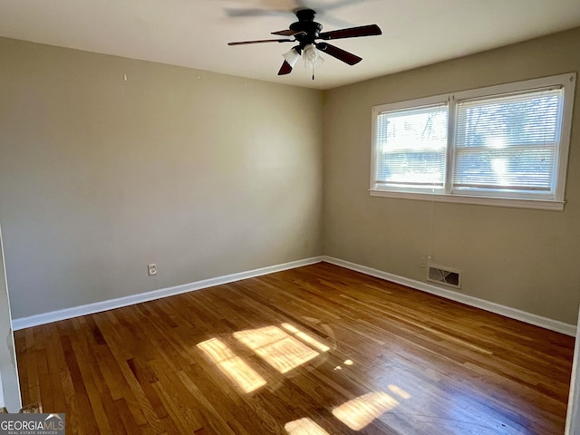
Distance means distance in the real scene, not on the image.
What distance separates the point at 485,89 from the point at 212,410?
3.63 meters

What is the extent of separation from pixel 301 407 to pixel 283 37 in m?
2.87

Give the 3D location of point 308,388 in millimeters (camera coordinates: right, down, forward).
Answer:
(125, 1149, 2293)

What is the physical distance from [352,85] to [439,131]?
4.72 feet

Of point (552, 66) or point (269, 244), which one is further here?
point (269, 244)

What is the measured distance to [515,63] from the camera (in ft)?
10.3

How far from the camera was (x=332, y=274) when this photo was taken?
4.74 m

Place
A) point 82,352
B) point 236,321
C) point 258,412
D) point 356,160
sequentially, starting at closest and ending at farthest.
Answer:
point 258,412, point 82,352, point 236,321, point 356,160

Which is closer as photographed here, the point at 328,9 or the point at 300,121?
the point at 328,9

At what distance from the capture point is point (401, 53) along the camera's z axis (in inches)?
132

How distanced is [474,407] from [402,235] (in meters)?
2.35

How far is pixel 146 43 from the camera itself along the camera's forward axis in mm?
3039

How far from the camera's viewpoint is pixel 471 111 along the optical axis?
3.48 metres

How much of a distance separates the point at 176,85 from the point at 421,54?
2598 millimetres

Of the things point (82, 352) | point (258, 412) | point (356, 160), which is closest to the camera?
point (258, 412)

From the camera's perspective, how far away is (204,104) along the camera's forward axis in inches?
156

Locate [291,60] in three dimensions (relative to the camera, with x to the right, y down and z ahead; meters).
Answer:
(0.01, -1.20, 2.60)

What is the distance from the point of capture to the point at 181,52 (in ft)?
10.8

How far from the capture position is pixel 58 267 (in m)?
3.29

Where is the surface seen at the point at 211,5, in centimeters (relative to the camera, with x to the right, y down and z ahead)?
(-54, -145, 234)

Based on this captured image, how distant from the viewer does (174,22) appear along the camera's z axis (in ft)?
8.54

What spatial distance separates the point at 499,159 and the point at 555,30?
43.8 inches

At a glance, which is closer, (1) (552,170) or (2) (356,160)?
(1) (552,170)
